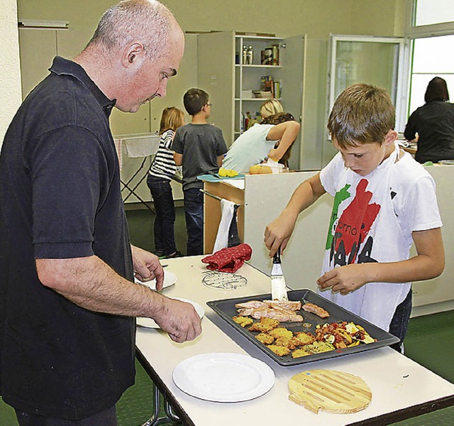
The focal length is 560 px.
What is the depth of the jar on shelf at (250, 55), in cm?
657.8
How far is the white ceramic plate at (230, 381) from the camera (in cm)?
124.0
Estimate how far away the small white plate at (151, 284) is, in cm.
187.0
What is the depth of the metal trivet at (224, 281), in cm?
193.8
